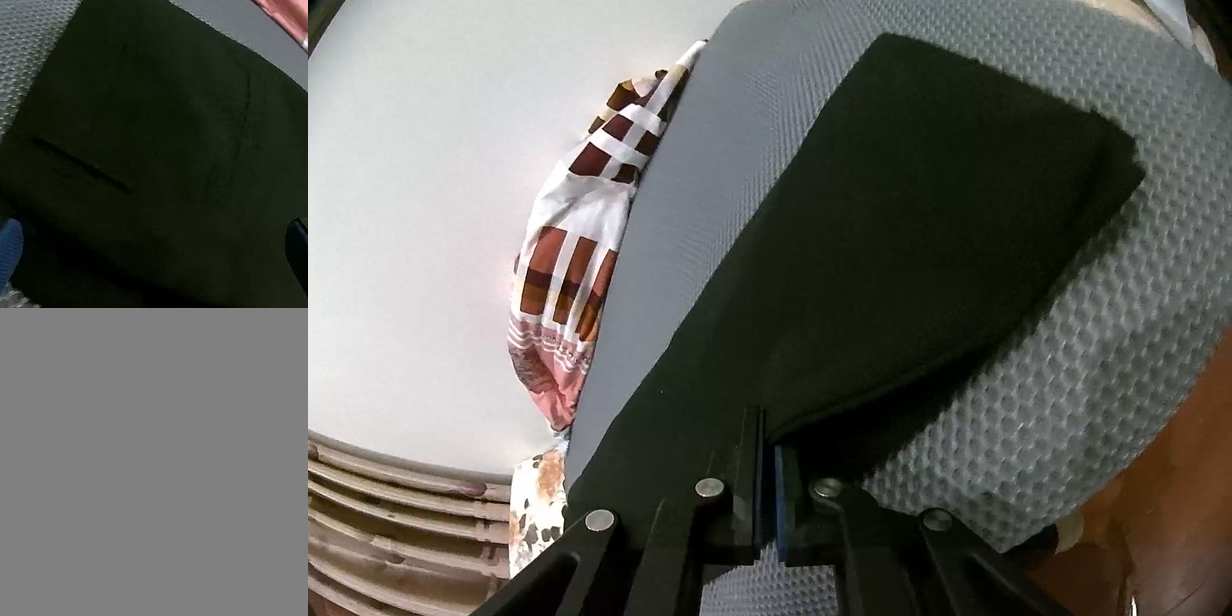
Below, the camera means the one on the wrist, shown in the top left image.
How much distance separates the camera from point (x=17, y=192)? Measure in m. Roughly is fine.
Around 0.13 m.

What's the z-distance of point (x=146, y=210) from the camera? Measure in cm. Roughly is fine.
Around 14 cm.

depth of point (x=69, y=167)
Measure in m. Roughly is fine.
Around 0.14 m.

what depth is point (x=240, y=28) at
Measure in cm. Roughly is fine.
Around 37 cm.

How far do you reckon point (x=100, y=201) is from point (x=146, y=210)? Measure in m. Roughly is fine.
Around 0.02 m.

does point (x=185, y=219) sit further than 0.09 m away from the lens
Yes.

